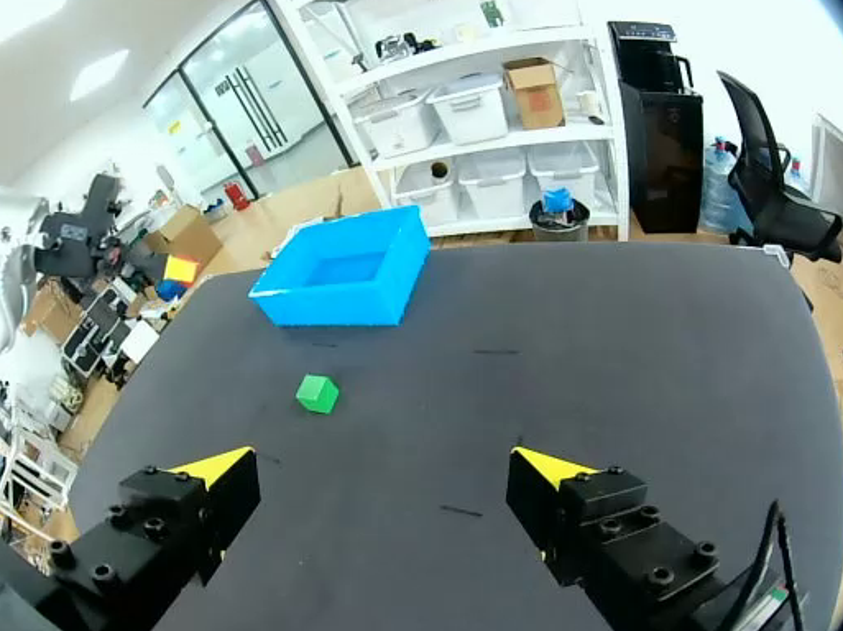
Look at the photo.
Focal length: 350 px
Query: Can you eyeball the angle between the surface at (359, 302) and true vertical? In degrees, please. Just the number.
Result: 3
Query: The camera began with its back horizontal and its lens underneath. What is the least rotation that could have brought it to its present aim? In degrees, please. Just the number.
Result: 48
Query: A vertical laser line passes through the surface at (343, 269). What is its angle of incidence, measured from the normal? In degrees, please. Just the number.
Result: 3
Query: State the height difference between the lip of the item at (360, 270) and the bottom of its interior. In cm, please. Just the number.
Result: 7
